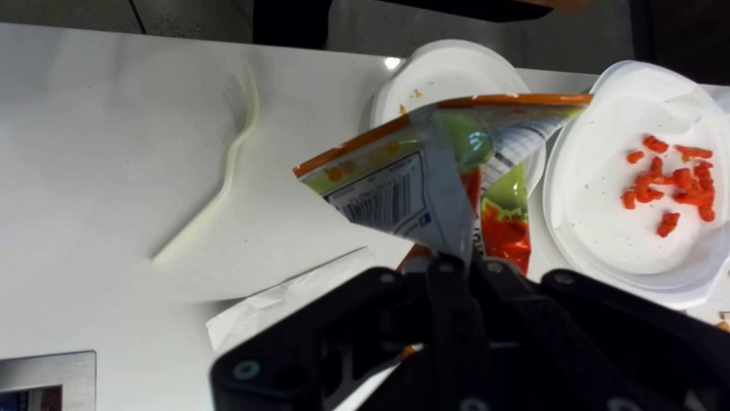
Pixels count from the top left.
Looking at this photo, is pixel (266, 341) or the packet located at (398, 189) farther from where the picture was taken?
Answer:
the packet located at (398, 189)
From the camera's point of view, is pixel (602, 215) or pixel (532, 306) farther away?
Answer:
pixel (602, 215)
From where this photo was taken, how far away is pixel (542, 48), in meters? A rough figure will do.
Answer:
1.43 metres
How far does pixel (641, 120) lie from the point of view of this shot, in meters? A rough figure will do.
Answer:
0.38 metres
How far does the camera sit from pixel (67, 297), in meters? A rough figure will do.
Answer:
0.25 metres
From this vantage point, how far off is pixel (151, 179), in meters? A rough figure will do.
Answer:
0.27 metres
